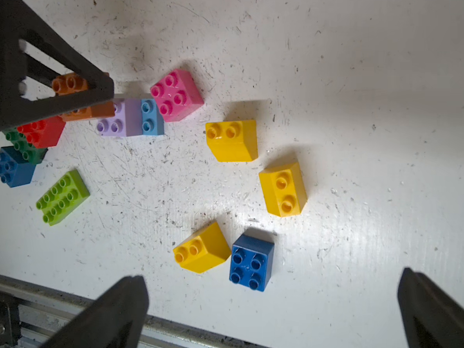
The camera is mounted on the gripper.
**If your eyes travel up the frame, which of the blue brick at (252, 251) or the pink square studded plastic brick at (177, 96) is the final one they meet?**
The pink square studded plastic brick

**Scanning the image from left to right, is the blue brick at (252, 251) passed before the pink square studded plastic brick at (177, 96)?**
No

**If a vertical line swept across the image from left to right, which would it hit last: the pink square studded plastic brick at (177, 96) or the blue brick at (252, 251)?**
The blue brick

